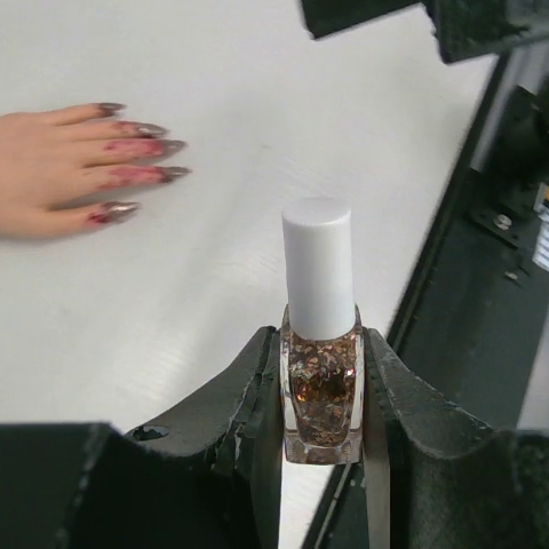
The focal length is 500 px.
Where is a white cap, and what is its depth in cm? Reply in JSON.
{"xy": [315, 216], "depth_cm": 11.2}
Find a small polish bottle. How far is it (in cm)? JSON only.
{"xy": [321, 334], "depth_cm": 12.1}
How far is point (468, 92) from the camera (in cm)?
54.8
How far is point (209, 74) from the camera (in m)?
0.446
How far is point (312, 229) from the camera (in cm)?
10.9
